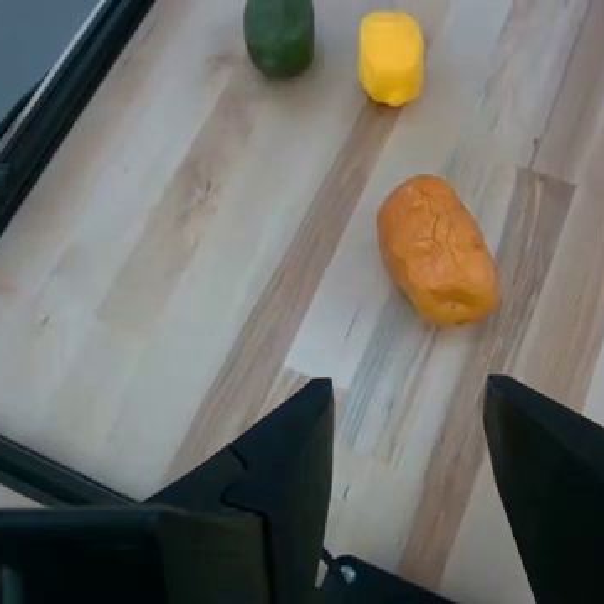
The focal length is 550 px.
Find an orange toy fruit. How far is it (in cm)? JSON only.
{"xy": [437, 254], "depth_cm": 29.9}
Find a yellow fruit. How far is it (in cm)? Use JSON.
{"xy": [391, 36], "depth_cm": 35.7}
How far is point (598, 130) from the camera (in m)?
0.37
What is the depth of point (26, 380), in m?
0.35
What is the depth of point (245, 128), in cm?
39.5
